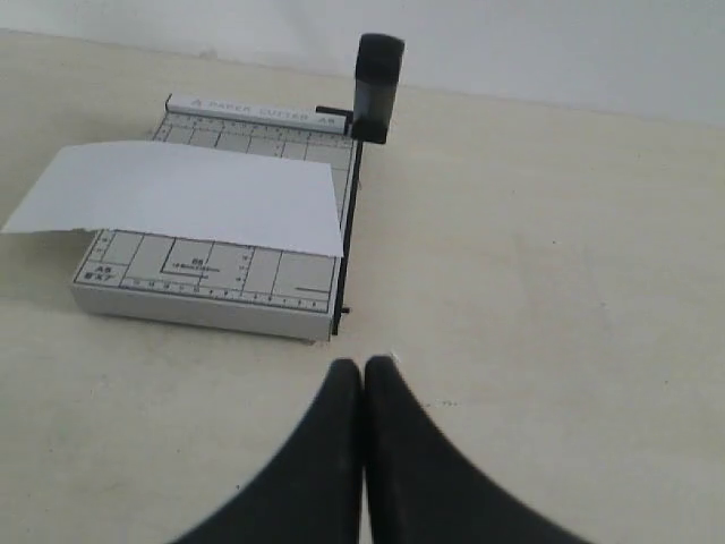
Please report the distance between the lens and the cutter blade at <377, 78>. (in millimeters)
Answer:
266 mm
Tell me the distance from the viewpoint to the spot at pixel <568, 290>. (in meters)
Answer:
0.457 m
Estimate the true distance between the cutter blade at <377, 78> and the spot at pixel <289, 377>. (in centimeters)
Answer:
21.4 cm
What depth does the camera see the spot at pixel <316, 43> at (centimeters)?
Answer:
62.1 cm
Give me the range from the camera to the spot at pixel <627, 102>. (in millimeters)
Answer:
631 mm
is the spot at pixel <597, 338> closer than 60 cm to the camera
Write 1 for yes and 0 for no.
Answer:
1
